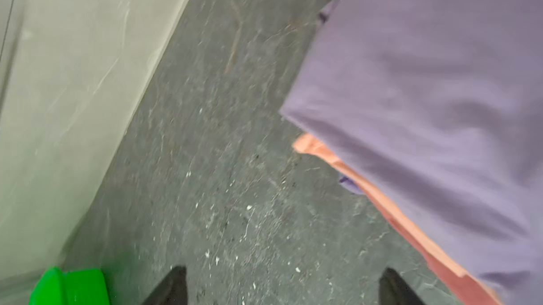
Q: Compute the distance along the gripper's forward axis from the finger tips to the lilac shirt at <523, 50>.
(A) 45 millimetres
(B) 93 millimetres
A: (B) 93 millimetres
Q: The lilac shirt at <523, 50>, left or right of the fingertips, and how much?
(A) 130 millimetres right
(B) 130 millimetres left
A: (A) 130 millimetres right
